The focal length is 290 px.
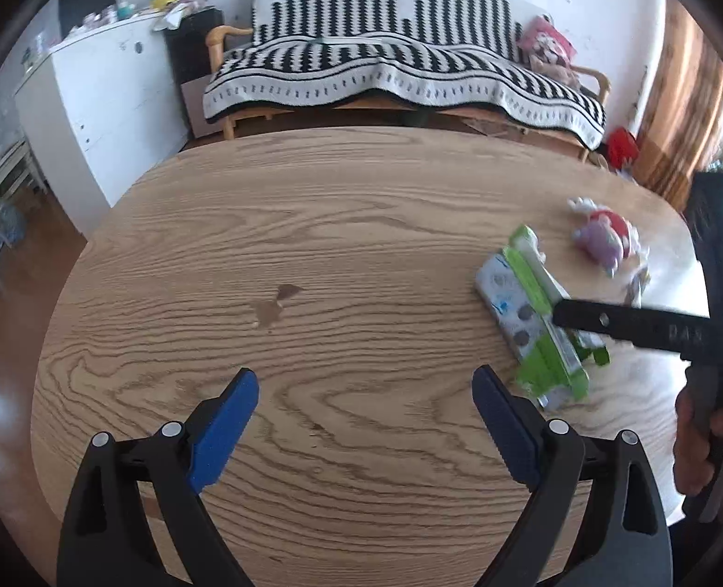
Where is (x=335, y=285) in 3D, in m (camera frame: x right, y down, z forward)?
(-0.018, -0.006, 0.207)

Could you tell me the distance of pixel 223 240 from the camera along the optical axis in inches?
9.12

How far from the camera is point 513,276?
0.561 ft

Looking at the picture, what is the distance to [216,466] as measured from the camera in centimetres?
6.5

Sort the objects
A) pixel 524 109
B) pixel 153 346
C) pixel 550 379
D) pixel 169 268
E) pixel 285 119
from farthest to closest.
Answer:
pixel 285 119, pixel 524 109, pixel 169 268, pixel 153 346, pixel 550 379

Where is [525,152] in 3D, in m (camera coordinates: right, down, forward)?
(0.253, -0.217, 0.349)

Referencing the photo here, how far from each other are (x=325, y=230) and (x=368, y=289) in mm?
70

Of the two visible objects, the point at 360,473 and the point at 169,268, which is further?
the point at 169,268

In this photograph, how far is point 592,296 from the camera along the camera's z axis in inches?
8.07

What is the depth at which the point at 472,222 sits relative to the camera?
249 millimetres

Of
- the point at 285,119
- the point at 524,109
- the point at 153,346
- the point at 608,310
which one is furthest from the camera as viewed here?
the point at 285,119

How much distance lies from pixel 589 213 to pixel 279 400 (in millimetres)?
374

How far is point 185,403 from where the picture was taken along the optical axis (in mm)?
153

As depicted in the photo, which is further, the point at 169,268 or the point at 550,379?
the point at 169,268

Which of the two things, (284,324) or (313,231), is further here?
(313,231)

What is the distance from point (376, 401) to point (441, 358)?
5.0cm

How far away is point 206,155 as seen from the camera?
32.6 cm

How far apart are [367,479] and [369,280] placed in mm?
135

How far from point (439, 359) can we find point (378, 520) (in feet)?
0.352

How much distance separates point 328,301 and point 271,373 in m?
0.064

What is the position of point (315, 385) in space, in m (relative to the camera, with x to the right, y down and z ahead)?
(-0.028, 0.056, 0.166)

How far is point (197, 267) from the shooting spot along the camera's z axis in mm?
215

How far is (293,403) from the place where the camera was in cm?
15.9
